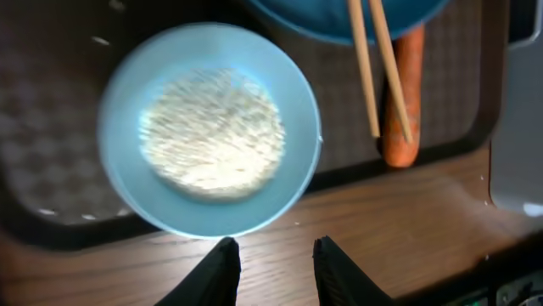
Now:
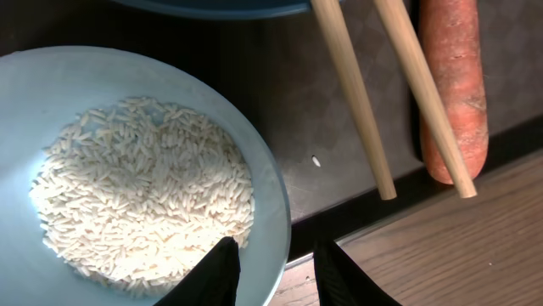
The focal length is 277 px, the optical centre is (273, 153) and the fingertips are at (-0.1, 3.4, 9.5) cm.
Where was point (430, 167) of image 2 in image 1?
[386, 155]
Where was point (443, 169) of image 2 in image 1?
[394, 155]
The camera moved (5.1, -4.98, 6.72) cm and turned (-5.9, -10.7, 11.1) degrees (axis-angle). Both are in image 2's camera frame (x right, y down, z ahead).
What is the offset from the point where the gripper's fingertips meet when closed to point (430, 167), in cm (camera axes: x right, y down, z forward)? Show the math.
Match in image 1: (386, 155)
Lens distortion: small
Without the rotation = (386, 155) rotated by (5.9, 10.7, -11.1) degrees = (448, 96)
Parallax in y = 96 - 167 = -71 px
Pixels from centre = 96 - 153 = -57 px
Depth = (focal length * move down - pixels from centre * move ahead) / parallax = (277 * (-4.98) - (-57) * 6.72) / (-71) = (-1379.46 - (-383.04)) / (-71) = -996.42 / (-71) = 14.0 cm
Right of the camera = (x - centre x) * depth / focal length = (430 - 273) * 14.0 / 277 = 7.9 cm
Down from the camera = (y - centre y) * depth / focal length = (167 - 153) * 14.0 / 277 = 0.7 cm
From the fingertips = (right, down, depth) - fingertips = (7.9, 0.7, 14.0) - (-0.1, 3.4, 9.5) = (8.0, -2.7, 4.5) cm
Would closing now pinch that exact spot? no
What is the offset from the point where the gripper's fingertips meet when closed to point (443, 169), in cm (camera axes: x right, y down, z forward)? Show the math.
Match in image 1: (394, 155)
Lens distortion: small
Without the rotation = (394, 155) rotated by (5.9, 10.7, -11.1) degrees = (458, 94)
Parallax in y = 94 - 169 = -75 px
Pixels from centre = 94 - 153 = -59 px
Depth = (focal length * move down - pixels from centre * move ahead) / parallax = (277 * (-4.98) - (-59) * 6.72) / (-75) = (-1379.46 - (-396.48)) / (-75) = -982.98 / (-75) = 13.1 cm
Right of the camera = (x - centre x) * depth / focal length = (443 - 273) * 13.1 / 277 = 8.0 cm
Down from the camera = (y - centre y) * depth / focal length = (169 - 153) * 13.1 / 277 = 0.8 cm
From the fingertips = (right, down, depth) - fingertips = (8.0, 0.8, 13.1) - (-0.1, 3.4, 9.5) = (8.1, -2.6, 3.6) cm
Would closing now pinch that exact spot? no
